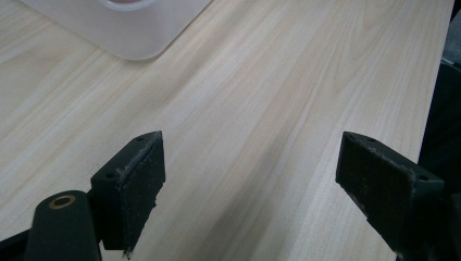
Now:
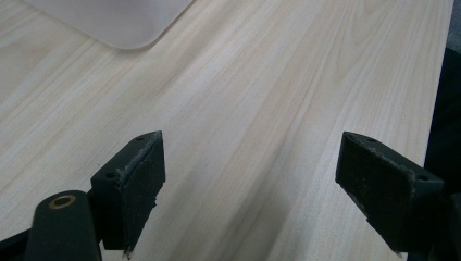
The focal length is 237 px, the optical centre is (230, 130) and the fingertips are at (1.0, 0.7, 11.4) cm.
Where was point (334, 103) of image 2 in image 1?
[330, 117]
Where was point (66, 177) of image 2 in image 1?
[75, 182]
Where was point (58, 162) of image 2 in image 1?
[67, 167]
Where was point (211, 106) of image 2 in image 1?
[213, 116]
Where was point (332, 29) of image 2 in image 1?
[331, 44]
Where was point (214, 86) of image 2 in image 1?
[216, 97]
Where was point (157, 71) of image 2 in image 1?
[162, 81]
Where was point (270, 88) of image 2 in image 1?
[269, 101]
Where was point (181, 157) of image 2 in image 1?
[182, 165]
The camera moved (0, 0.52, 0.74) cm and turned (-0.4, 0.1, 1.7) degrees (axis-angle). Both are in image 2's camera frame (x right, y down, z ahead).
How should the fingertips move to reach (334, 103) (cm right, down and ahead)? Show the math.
Same point in image 1: (330, 117)
Lens distortion: small
Without the rotation = (330, 117) rotated by (0.4, -0.1, -1.7) degrees = (329, 112)
Shift in y = 112 - 103 = 9 px, too small to triangulate
Depth ≈ 15.8 cm
Right of the camera = (x - centre x) × depth / focal length = (334 - 230) × 15.8 / 237 = 6.9 cm
Down from the camera = (y - centre y) × depth / focal length = (103 - 130) × 15.8 / 237 = -1.8 cm
Offset = (right, down, depth) - fingertips = (6.9, -1.8, 15.8) - (1.0, 0.7, 11.4) = (5.9, -2.5, 4.4) cm
Between the fingers? no
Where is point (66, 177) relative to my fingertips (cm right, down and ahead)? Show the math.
Same point in image 1: (75, 182)
Lens distortion: small
Without the rotation = (75, 182) rotated by (0.4, -0.1, -1.7) degrees = (76, 185)
Shift in x = 76 - 66 = 10 px
Pixels from centre = 76 - 230 = -154 px
Depth = (focal length × move right - pixels from centre × move ahead) / shift = (237 × 0 - (-154) × 0.74) / 10 = (0 - (-113.96)) / 10 = 113.96 / 10 = 11.4 cm
Right of the camera = (x - centre x) × depth / focal length = (66 - 230) × 11.4 / 237 = -7.9 cm
Down from the camera = (y - centre y) × depth / focal length = (177 - 130) × 11.4 / 237 = 2.3 cm
Offset = (right, down, depth) - fingertips = (-7.9, 2.3, 11.4) - (1.0, 0.7, 11.4) = (-8.9, 1.6, 0.0) cm
Between the fingers? no
